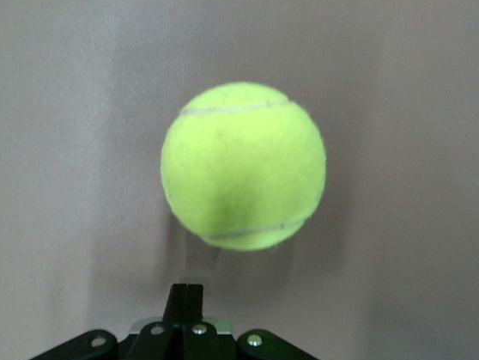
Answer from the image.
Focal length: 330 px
The width of the tennis ball located at [243, 158] is 5.7 cm.
